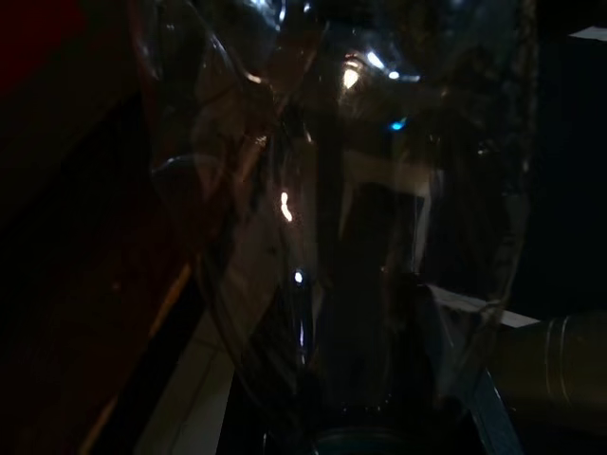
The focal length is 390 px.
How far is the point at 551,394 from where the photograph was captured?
314mm

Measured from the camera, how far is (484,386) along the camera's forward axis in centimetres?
6.7

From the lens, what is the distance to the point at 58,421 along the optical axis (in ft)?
0.448

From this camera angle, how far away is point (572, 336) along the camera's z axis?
319mm
